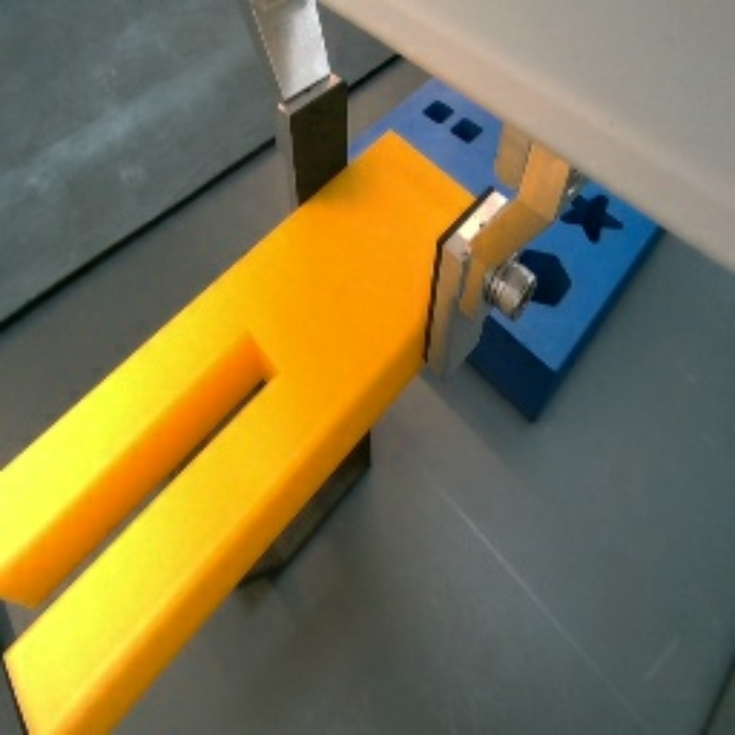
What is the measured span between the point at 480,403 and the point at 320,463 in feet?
0.75

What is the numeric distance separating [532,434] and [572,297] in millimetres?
77

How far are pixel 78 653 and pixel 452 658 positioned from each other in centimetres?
21.1

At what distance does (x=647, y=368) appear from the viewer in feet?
1.11

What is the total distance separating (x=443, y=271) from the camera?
115 mm

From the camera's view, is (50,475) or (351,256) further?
(351,256)

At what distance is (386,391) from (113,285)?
355 mm

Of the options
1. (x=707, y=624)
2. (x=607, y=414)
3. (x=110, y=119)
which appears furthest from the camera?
(x=110, y=119)

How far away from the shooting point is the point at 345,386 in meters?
0.13

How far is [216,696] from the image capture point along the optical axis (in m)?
0.25

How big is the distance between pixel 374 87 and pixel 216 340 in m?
0.46

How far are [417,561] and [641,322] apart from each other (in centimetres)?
23.7

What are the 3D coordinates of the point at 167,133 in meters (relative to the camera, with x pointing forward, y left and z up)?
(0.432, 0.186, 0.170)

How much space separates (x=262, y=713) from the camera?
249 millimetres

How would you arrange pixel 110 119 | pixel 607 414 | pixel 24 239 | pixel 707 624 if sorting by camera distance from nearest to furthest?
pixel 707 624 → pixel 607 414 → pixel 24 239 → pixel 110 119

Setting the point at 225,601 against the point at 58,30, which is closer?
the point at 225,601

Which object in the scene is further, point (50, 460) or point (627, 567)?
point (627, 567)

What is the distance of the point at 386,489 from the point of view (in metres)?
0.31

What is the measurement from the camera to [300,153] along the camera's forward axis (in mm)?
148

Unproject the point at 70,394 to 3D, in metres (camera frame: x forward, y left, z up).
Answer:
(0.350, 0.228, -0.016)

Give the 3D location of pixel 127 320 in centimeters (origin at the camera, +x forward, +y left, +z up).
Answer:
(38.2, 19.8, 3.0)

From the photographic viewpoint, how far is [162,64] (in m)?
0.43

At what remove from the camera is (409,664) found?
0.845 feet
